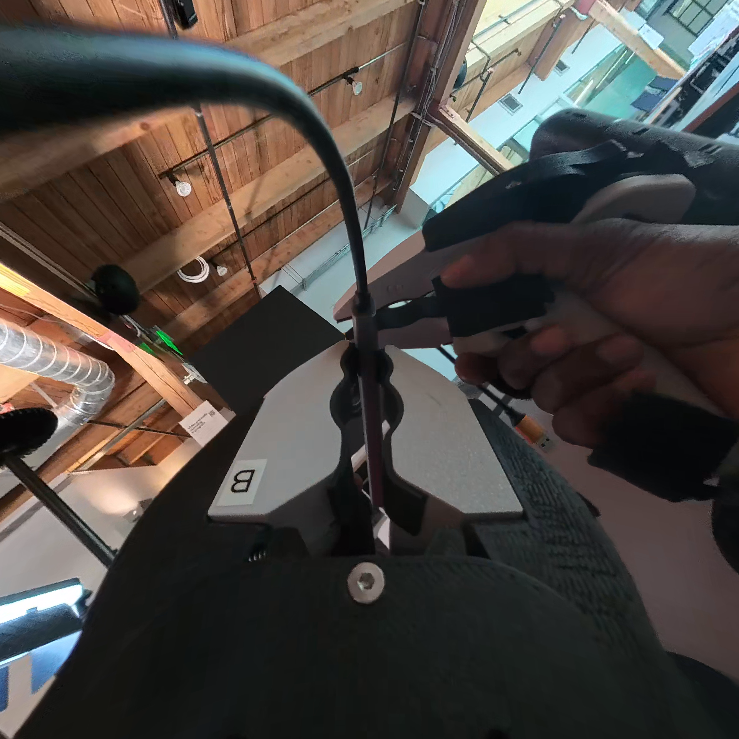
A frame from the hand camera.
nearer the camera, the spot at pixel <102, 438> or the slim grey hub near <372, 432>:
the slim grey hub near <372, 432>
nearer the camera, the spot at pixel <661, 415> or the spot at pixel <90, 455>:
the spot at pixel <661, 415>
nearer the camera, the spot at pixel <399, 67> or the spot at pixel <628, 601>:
the spot at pixel <628, 601>
